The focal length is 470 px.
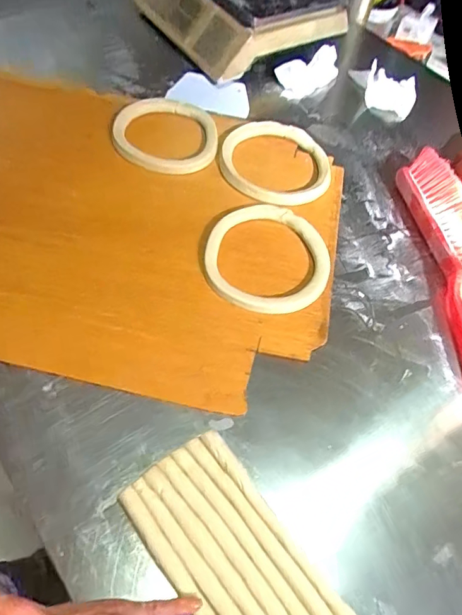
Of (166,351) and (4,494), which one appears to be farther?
(4,494)

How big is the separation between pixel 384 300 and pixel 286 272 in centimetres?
14.1

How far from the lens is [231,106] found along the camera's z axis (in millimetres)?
965

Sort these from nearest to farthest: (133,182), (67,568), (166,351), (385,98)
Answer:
1. (67,568)
2. (166,351)
3. (133,182)
4. (385,98)

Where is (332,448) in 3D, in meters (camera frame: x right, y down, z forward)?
(0.114, 0.159, 0.524)

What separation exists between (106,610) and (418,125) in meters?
0.927

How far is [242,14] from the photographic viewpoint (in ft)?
3.026

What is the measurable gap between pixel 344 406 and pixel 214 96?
68.3cm

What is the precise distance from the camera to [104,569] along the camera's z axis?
0.433 metres

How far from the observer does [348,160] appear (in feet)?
2.706

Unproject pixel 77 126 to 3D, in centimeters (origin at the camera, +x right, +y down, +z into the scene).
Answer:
(-25.4, -29.9, 77.3)

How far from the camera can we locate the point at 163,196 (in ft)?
2.354

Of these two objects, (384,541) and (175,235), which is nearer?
(384,541)

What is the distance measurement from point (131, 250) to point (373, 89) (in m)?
0.653

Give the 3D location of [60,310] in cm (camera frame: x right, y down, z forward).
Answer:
(-20.9, 0.3, 57.3)

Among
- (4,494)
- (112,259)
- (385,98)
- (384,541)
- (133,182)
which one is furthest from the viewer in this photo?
(4,494)

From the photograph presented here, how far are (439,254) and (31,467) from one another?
60.0cm

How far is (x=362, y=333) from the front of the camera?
0.613 meters

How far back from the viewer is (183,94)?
935mm

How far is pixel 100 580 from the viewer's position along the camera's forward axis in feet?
1.403

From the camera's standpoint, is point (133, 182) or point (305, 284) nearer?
point (305, 284)

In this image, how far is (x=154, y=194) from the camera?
2.340 ft

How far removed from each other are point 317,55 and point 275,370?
73.6 centimetres
